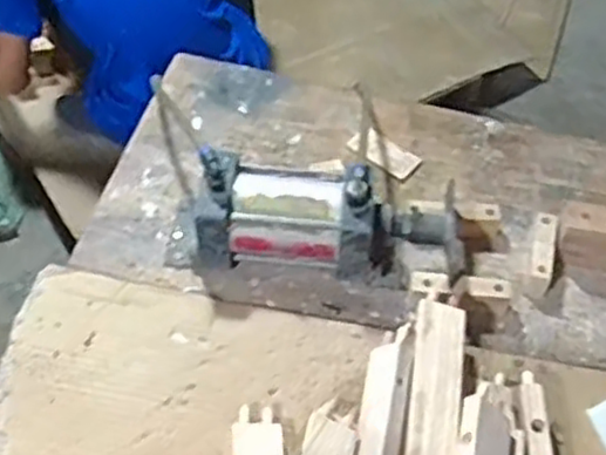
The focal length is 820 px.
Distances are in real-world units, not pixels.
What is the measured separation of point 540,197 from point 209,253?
16.24 inches

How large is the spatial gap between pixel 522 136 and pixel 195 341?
513mm

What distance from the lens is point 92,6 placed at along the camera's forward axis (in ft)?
5.168

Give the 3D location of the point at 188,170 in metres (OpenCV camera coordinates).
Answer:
(-0.142, -0.070, 1.029)

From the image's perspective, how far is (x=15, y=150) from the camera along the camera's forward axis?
2.012 meters

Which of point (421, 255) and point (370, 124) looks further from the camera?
point (370, 124)

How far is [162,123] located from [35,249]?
0.981 m

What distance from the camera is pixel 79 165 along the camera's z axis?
6.644 feet

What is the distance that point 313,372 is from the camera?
0.836 metres

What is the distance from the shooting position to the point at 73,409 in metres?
0.809

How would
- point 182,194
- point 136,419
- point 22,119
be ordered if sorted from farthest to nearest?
1. point 22,119
2. point 182,194
3. point 136,419

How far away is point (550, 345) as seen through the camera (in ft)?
2.871

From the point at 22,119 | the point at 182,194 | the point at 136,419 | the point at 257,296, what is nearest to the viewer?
the point at 136,419

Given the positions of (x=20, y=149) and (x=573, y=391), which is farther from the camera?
(x=20, y=149)

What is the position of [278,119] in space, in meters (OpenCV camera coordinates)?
(-0.033, -0.146, 1.111)

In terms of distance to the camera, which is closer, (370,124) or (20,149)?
(370,124)

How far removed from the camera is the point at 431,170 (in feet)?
3.456

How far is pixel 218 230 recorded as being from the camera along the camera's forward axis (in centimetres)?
86.2

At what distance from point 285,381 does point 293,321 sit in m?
0.073

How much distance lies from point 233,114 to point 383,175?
0.229 metres

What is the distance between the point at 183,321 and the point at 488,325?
0.324m

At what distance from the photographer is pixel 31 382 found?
82.8 centimetres

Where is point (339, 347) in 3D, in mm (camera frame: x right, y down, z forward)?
(38, 124, 849)
